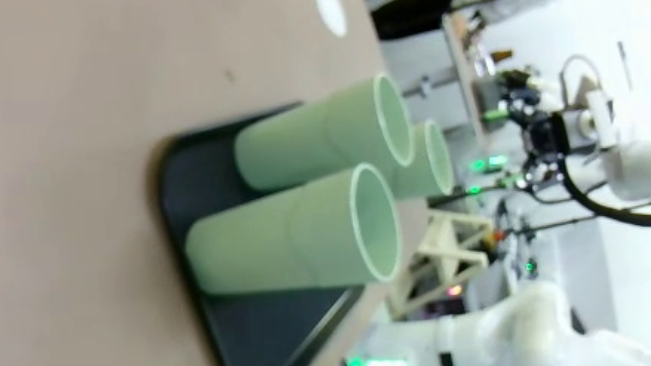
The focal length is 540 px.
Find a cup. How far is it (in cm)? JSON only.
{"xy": [325, 233], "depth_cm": 36.7}
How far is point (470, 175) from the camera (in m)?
2.66
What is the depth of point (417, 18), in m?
2.45
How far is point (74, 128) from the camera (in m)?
0.37
